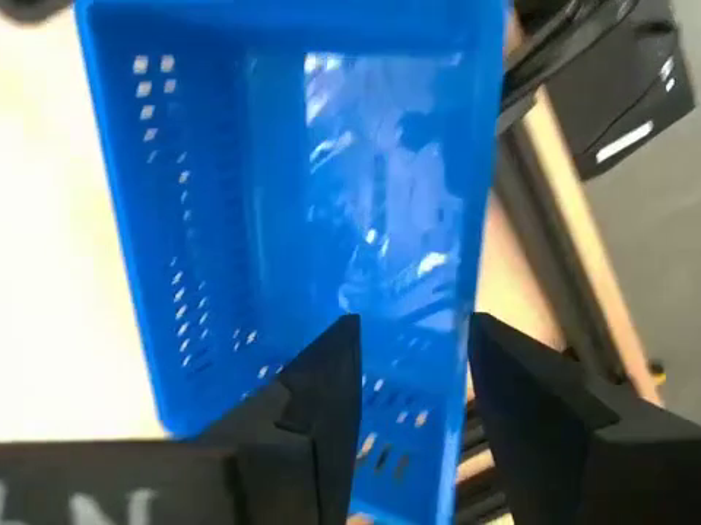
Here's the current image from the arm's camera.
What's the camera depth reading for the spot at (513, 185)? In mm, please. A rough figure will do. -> around 194 millimeters
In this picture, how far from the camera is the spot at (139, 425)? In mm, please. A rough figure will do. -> around 263 millimeters
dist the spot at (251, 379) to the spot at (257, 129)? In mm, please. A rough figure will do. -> around 112 millimeters
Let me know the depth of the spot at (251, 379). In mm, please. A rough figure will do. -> around 221 millimeters
